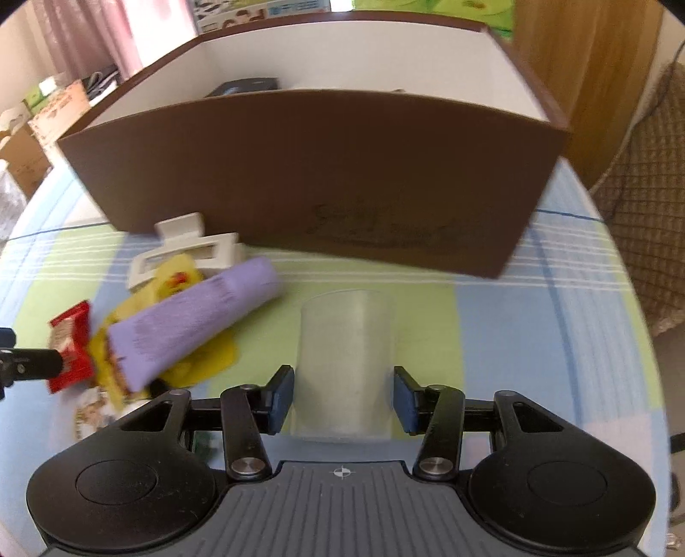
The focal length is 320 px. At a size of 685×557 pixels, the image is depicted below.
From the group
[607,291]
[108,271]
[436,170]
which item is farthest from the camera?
[108,271]

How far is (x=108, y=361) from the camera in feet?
0.583

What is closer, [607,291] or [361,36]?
[607,291]

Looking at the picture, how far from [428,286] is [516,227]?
0.231ft

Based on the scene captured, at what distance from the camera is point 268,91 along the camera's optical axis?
121 mm

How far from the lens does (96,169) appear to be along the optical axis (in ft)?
0.597

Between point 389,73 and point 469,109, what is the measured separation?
265 millimetres

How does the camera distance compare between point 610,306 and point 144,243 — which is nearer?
point 610,306

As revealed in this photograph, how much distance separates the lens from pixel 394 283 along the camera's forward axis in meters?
0.207

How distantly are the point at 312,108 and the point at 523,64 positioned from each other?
0.155 m

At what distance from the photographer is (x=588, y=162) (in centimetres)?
62.3

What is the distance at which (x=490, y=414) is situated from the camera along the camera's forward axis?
8.3 centimetres

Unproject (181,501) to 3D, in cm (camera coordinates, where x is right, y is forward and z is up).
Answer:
(-2.8, 4.3, -3.6)

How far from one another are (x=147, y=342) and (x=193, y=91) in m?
0.326

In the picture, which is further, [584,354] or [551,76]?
[551,76]

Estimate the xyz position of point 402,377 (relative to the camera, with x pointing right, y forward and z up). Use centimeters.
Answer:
(2.3, 11.7, -3.1)

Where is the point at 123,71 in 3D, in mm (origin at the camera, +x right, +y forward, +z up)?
(-1074, 1007, 1110)

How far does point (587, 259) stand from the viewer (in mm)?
205

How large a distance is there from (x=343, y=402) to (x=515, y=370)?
0.116 m

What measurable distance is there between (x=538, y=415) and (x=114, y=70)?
1.847 metres

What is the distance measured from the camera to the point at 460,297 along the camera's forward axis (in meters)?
0.198

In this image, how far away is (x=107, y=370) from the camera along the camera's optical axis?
176 millimetres

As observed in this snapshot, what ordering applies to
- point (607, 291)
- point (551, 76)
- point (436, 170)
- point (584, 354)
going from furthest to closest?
point (551, 76), point (607, 291), point (584, 354), point (436, 170)
